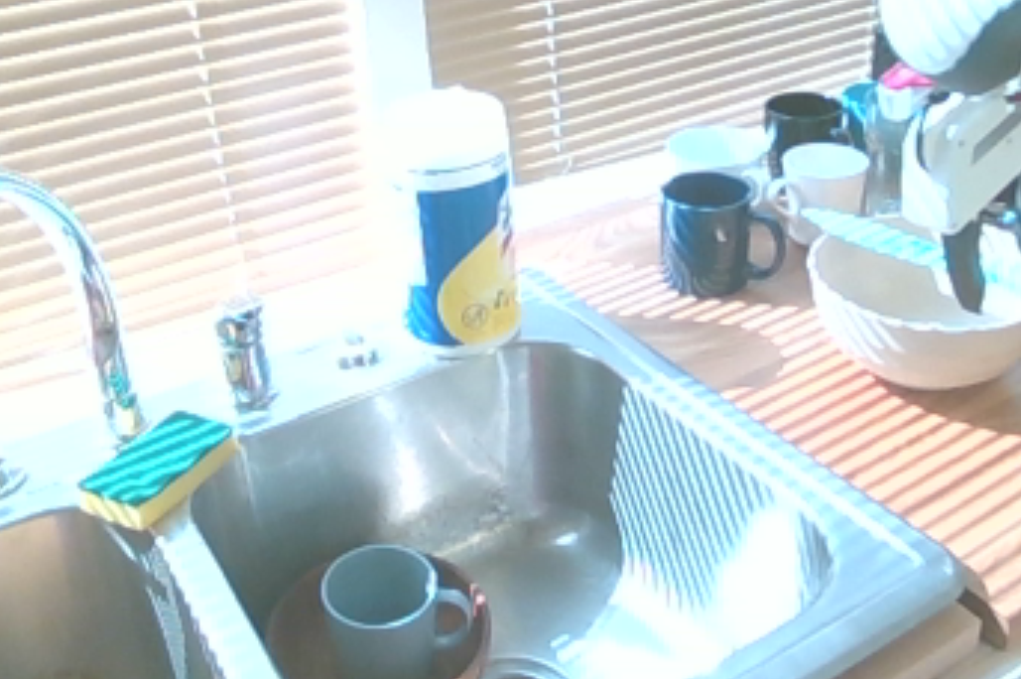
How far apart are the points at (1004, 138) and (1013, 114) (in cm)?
1.9
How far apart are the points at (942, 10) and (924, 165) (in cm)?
16.1
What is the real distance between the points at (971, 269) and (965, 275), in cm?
1.0
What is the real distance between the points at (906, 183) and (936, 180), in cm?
2.2
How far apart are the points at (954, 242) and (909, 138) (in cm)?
10.3
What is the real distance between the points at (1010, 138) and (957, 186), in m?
0.067
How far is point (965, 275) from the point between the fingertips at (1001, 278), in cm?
6.4
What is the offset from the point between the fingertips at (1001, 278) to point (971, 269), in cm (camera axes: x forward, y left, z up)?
-5.4, 4.4, 1.1
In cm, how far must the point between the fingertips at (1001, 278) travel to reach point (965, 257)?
7.8
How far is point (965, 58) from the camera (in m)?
0.602
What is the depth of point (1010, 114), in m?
0.770
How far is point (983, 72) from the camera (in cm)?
60.5
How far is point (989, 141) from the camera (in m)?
0.759
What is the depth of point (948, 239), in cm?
79.9
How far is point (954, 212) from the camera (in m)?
0.744
